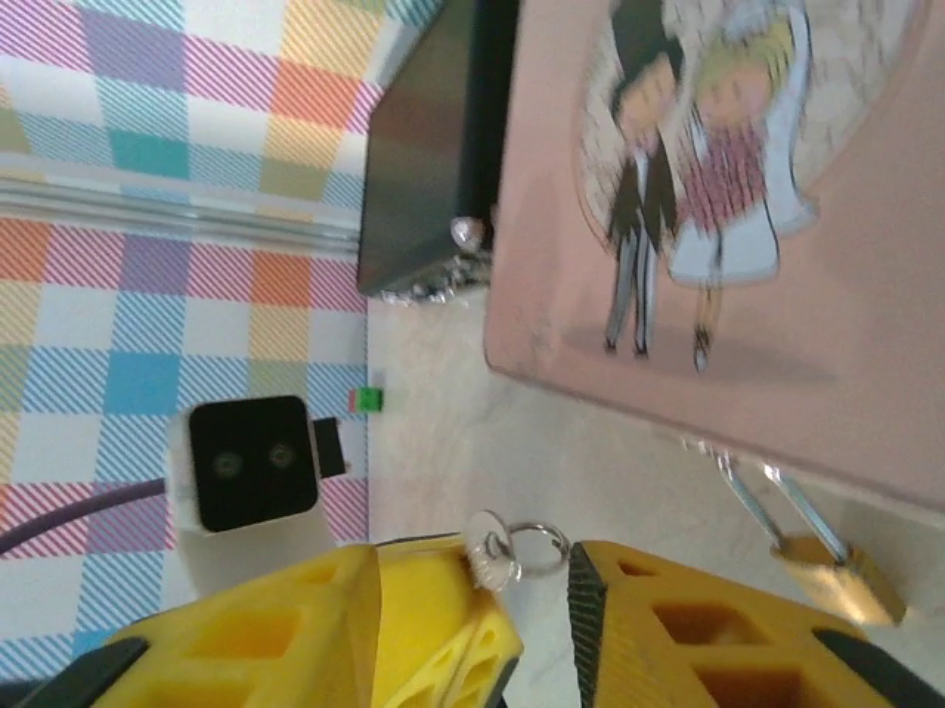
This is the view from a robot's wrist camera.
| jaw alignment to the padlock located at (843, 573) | Right by 113 mm / down by 64 mm. |
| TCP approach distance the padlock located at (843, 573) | 60 mm. |
